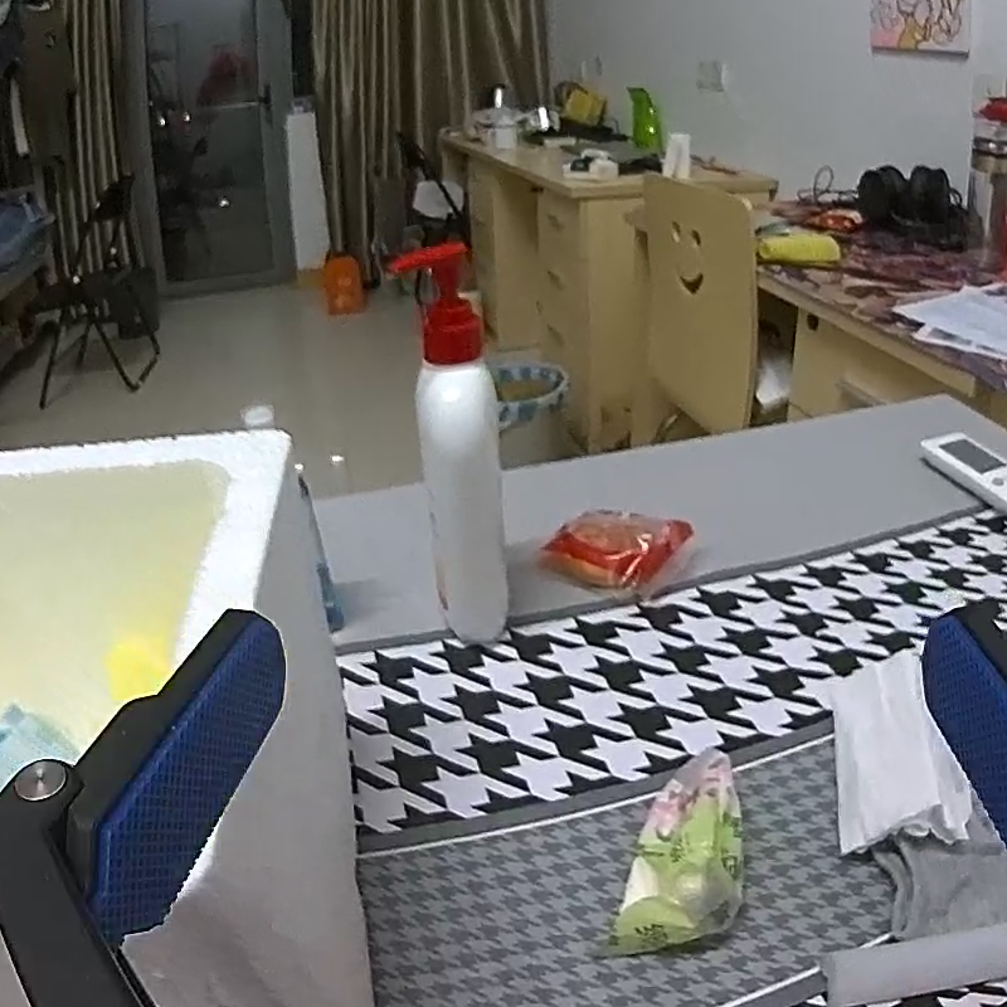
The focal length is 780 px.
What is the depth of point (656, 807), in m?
0.28
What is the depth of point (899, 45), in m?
1.47
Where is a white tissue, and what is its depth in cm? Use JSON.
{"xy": [886, 753], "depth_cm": 28.1}
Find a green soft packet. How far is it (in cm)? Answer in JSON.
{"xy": [681, 862], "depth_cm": 22.4}
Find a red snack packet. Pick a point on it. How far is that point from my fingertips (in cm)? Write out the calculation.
Where the fingertips would meet: pixel (601, 590), depth ≈ 13.1 cm
Red snack packet: pixel (618, 551), depth ≈ 42.8 cm
Ahead = object depth - fingertip depth = 42.8 - 13.1 = 29.7 cm
Right of the fingertips ≈ 0.9 cm
Down from the fingertips ≈ 5.7 cm
Straight-line distance = √(ahead² + right² + down²) = √(29.7² + 0.9² + 5.7²) = 30.3 cm
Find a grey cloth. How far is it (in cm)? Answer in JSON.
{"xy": [956, 879], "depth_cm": 23.4}
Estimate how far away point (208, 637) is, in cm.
9.5
